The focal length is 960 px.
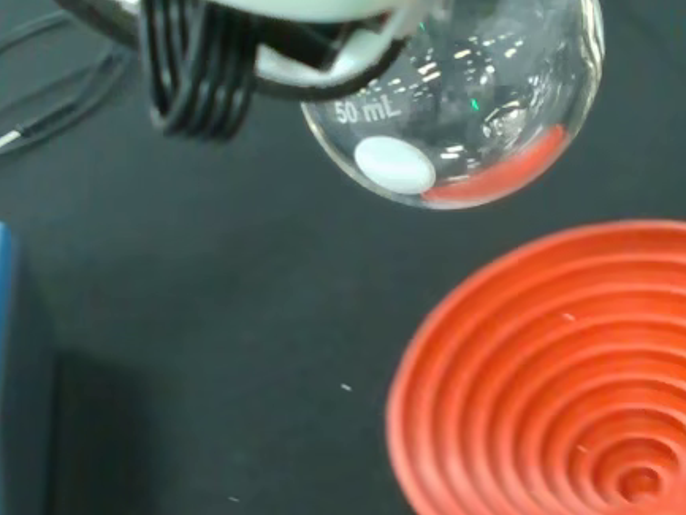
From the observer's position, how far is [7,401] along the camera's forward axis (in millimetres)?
286

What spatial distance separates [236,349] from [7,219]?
0.174 metres

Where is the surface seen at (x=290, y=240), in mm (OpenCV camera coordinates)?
(-20, -7, 361)

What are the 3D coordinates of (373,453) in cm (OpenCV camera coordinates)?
(0.9, 5.7, 27.6)

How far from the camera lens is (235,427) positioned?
0.992ft

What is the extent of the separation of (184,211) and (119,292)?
0.046 meters

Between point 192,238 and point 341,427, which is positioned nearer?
point 341,427

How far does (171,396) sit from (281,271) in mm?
61

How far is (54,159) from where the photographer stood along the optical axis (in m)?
0.472

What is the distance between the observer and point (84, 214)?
0.425 m

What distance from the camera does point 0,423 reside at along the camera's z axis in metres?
0.277

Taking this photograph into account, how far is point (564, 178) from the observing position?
13.08 inches

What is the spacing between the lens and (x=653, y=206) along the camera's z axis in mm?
307

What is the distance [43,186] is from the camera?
0.456 m

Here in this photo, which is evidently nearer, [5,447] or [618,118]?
[5,447]

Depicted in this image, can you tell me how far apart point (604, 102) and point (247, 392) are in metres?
0.165

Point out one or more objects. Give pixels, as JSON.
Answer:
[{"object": "red stand", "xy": [625, 439]}]

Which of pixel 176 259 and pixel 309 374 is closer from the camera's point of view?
pixel 309 374
